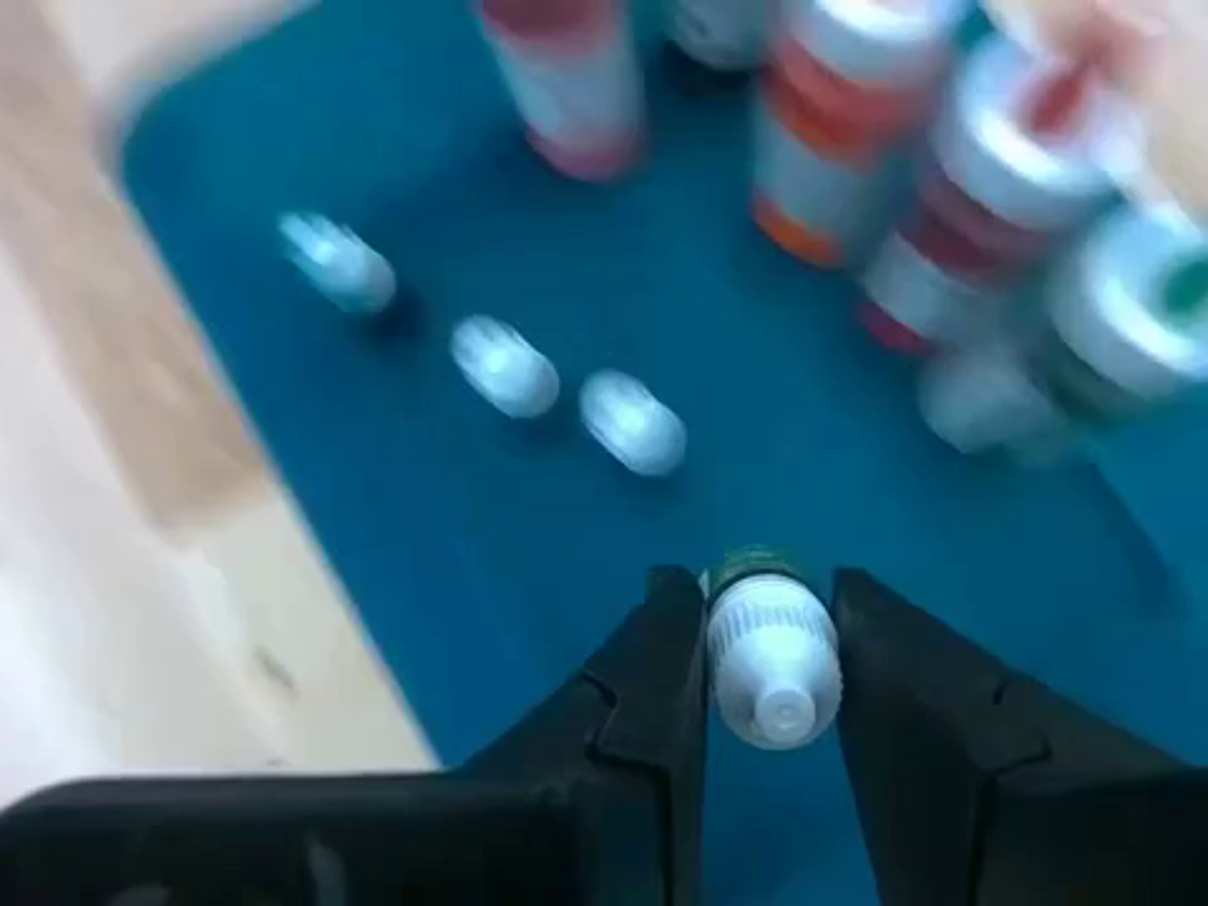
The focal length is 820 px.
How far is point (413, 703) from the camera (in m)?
0.16
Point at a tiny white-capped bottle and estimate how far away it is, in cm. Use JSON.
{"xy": [335, 260], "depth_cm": 20.5}
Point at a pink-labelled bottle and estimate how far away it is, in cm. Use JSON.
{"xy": [559, 39], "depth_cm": 19.4}
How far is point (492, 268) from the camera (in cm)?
24.7
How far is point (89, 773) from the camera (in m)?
0.23
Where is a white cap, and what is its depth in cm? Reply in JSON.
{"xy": [509, 368], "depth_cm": 20.1}
